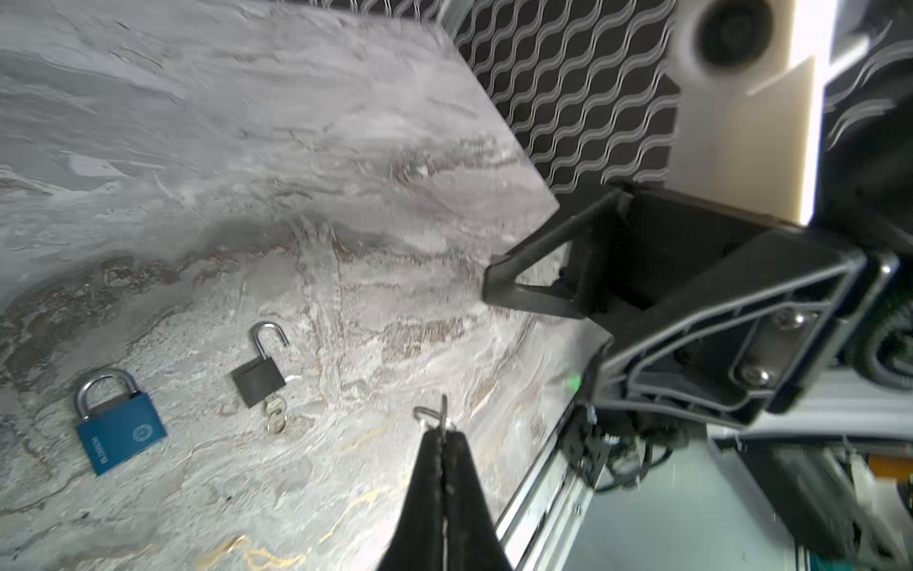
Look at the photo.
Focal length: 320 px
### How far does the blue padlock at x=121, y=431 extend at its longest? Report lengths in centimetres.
6.4 cm or so.

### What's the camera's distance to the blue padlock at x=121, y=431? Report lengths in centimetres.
I'd estimate 22.1 cm.

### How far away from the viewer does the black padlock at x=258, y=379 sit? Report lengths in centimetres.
27.5 cm.

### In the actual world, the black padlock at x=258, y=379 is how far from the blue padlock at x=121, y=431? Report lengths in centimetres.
Estimated: 8.4 cm.

